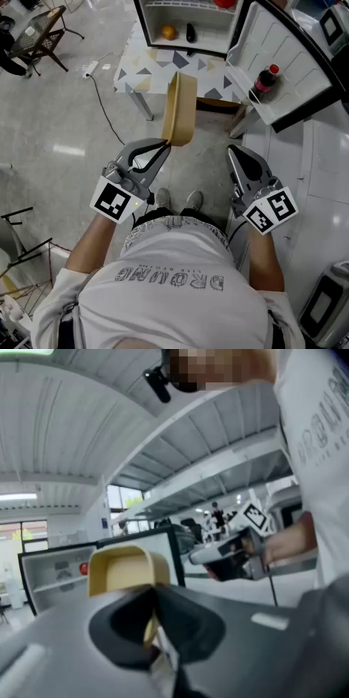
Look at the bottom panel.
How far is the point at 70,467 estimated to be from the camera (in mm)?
1519

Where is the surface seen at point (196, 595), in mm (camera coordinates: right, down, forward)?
(18, 52, 75)

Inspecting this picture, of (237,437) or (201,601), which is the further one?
(237,437)

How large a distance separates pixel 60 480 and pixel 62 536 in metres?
1.86

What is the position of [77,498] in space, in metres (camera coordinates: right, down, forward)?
(-3.018, -0.843, 2.693)

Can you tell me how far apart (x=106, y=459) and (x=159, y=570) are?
2.55m

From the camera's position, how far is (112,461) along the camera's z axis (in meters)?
1.93

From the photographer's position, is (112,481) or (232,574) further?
(112,481)

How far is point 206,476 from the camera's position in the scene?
500mm

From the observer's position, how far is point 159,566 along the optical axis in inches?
4.97

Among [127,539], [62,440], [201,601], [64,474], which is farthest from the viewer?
[64,474]

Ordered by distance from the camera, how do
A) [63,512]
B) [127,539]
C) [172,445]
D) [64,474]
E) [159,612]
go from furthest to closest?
[63,512]
[64,474]
[172,445]
[127,539]
[159,612]

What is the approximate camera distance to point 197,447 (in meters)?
0.91

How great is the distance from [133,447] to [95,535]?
342.0cm

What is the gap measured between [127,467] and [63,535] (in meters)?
3.36

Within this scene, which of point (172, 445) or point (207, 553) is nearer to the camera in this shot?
point (207, 553)

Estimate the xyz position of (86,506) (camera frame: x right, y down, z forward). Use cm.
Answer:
(-284.0, -61.3, 294.1)

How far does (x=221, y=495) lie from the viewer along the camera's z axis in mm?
989

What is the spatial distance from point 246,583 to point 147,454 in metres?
1.22

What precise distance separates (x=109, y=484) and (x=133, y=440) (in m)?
1.18

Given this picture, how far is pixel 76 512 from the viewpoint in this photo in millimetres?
3081

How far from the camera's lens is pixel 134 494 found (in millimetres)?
4519

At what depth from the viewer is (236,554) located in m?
0.23
